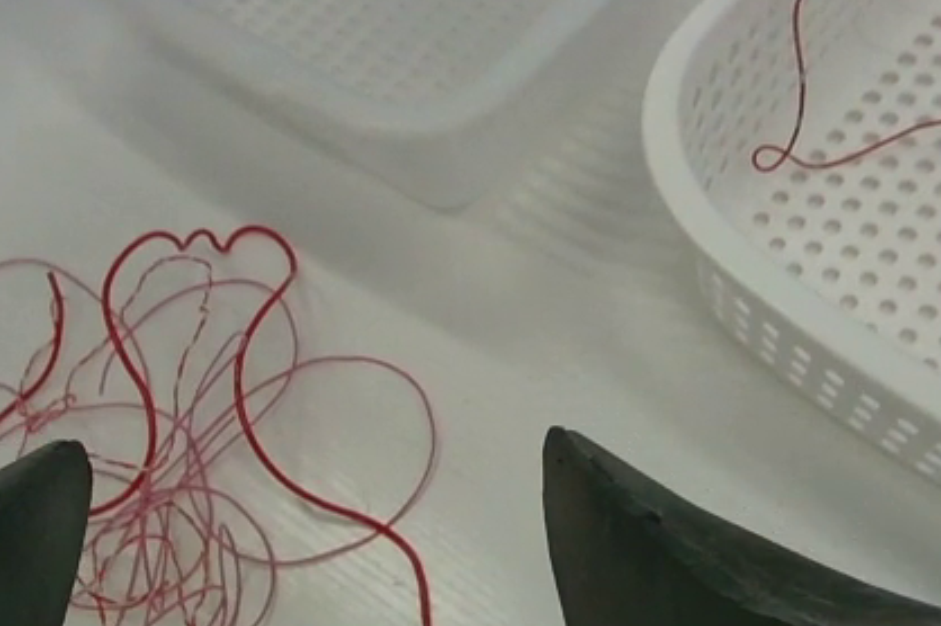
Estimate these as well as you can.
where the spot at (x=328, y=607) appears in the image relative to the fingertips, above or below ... below
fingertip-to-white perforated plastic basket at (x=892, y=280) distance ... 26.0cm
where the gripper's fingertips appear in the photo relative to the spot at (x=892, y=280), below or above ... below
